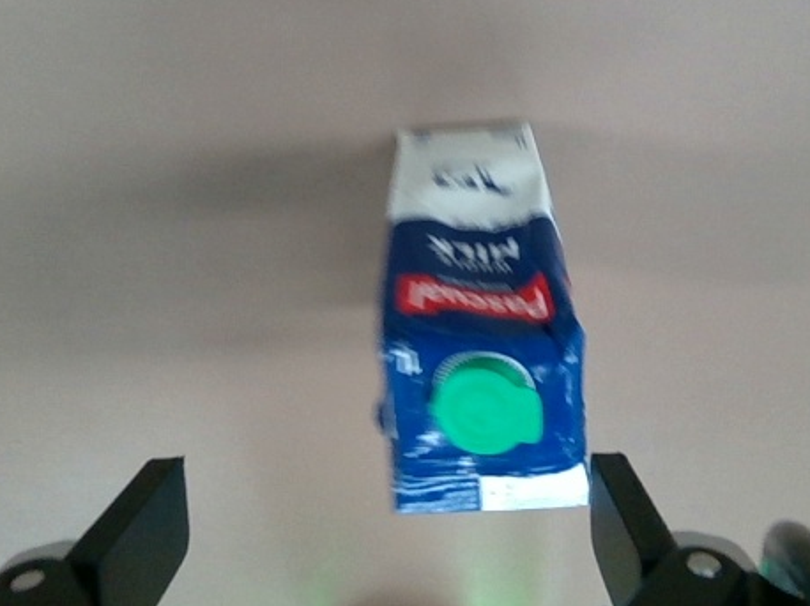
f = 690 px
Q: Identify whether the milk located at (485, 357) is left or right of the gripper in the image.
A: I'd say right.
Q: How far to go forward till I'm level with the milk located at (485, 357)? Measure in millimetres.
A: Something like 71 millimetres.
